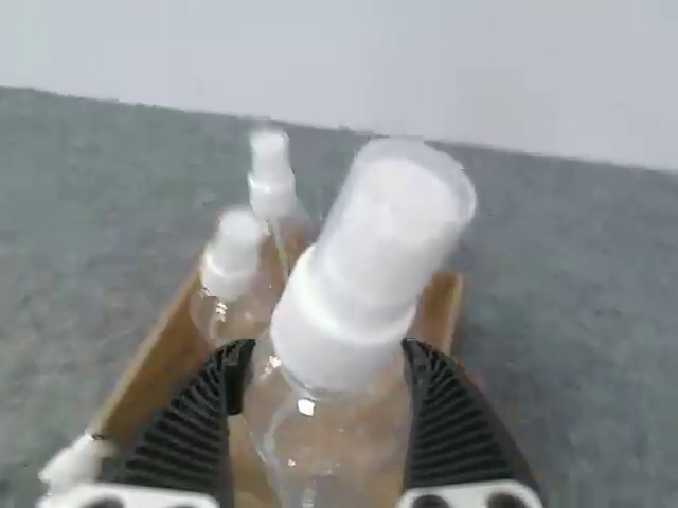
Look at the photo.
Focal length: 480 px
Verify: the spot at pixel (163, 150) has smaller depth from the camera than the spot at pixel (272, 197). no
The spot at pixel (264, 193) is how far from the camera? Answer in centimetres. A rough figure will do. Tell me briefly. 26 cm.
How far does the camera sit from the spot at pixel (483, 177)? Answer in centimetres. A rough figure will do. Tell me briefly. Roughly 48 cm from the viewpoint.
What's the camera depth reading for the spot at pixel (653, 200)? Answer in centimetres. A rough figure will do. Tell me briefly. 47 cm.
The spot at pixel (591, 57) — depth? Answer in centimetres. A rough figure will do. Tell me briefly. It's 42 cm away.
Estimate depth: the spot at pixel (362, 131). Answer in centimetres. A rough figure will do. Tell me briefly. About 50 cm from the camera.
